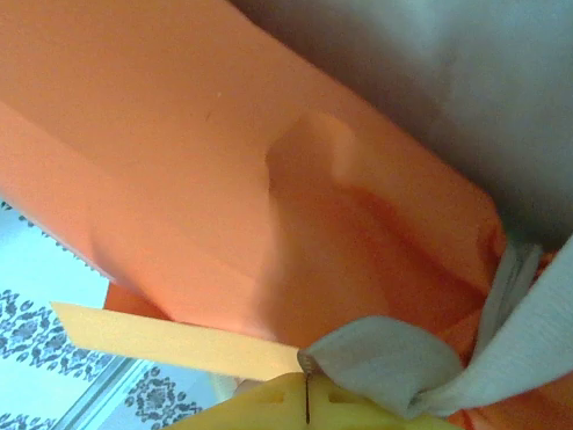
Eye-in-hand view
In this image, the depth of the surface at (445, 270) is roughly 3.2 inches.
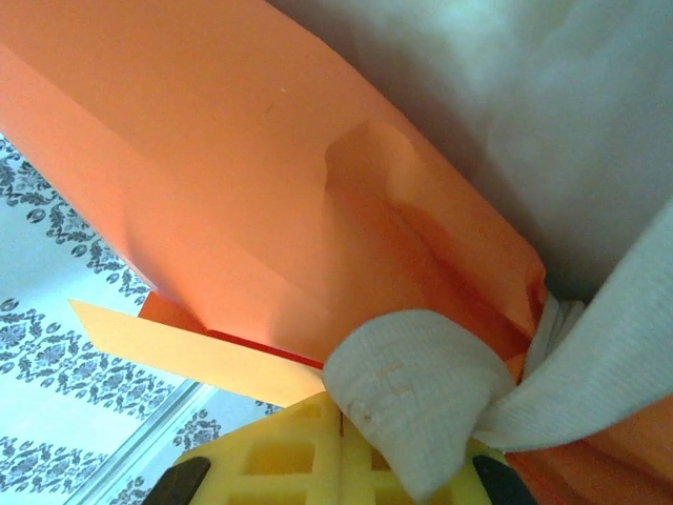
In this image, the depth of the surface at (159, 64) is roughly 2.9 inches.
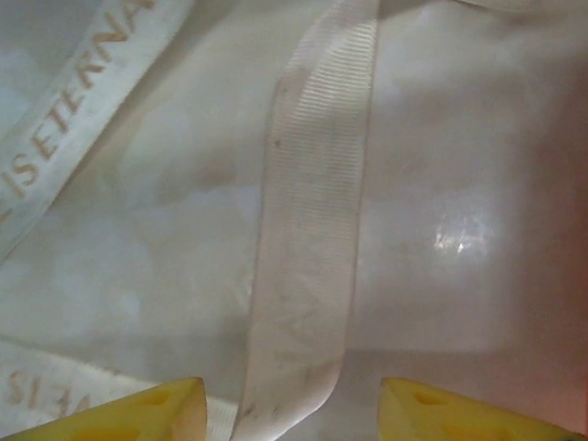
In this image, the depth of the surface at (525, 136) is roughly 3.9 inches.
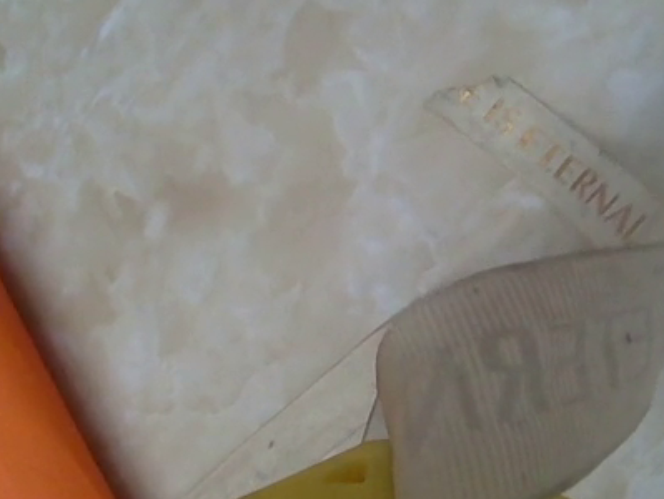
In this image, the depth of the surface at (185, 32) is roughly 11.2 inches.
